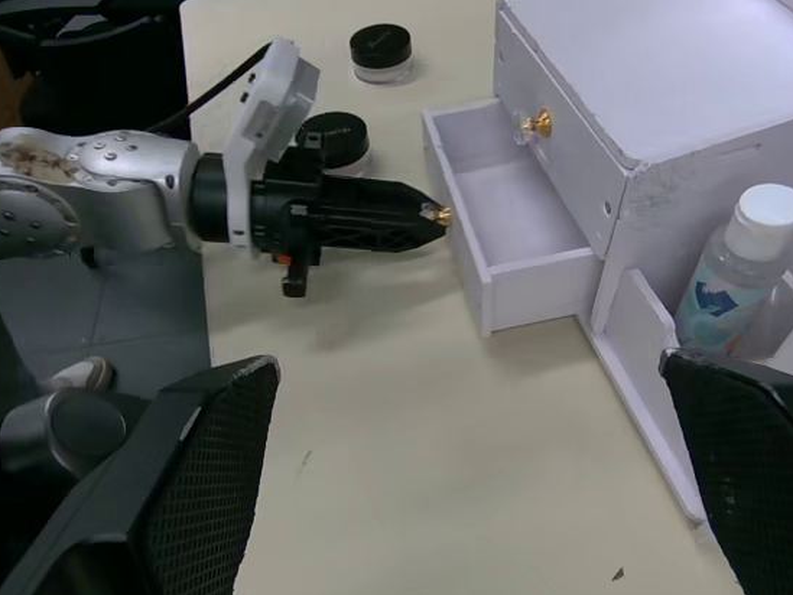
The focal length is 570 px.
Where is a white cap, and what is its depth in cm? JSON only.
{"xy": [769, 215], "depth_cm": 20.0}
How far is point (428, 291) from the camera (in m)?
0.34
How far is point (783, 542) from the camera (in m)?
0.07
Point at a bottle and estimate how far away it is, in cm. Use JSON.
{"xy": [743, 262], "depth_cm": 21.4}
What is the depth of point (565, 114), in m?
0.26
